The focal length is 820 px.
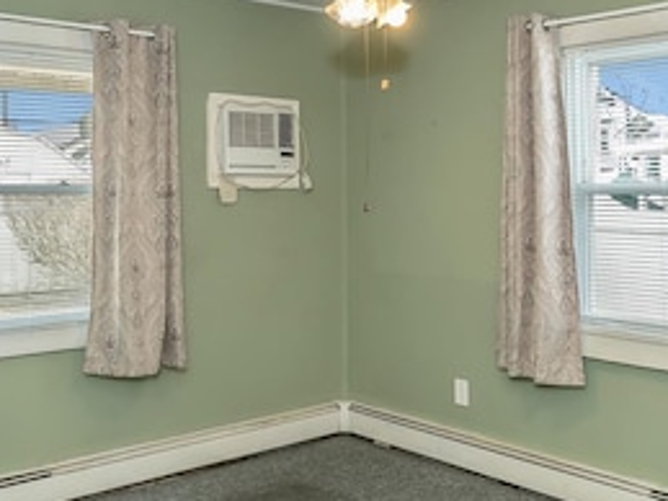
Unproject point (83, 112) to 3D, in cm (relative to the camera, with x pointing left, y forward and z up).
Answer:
(118, 376, 65)

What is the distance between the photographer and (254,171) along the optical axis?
4359mm

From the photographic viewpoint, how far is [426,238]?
4425 millimetres

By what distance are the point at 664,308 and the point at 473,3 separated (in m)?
1.72

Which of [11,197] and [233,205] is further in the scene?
[233,205]

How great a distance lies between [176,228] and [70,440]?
110 cm

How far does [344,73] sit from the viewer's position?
188 inches

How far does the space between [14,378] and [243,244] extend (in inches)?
53.9

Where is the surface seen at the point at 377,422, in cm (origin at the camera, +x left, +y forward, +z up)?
(-24, 472, -96)

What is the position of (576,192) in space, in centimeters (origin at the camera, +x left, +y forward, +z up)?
(-110, 382, 27)

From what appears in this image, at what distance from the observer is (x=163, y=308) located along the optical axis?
153 inches

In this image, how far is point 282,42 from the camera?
4.49 m

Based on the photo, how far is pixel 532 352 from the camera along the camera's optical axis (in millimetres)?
3841

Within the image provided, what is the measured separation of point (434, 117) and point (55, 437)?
2473mm

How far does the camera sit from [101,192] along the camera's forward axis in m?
3.70

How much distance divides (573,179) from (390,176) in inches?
43.4

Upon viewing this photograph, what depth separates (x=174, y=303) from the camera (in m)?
3.92

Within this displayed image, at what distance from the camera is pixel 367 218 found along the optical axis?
473 centimetres

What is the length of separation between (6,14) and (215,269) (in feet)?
5.31

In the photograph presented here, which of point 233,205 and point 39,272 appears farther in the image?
point 233,205

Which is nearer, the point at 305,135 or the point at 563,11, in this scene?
the point at 563,11
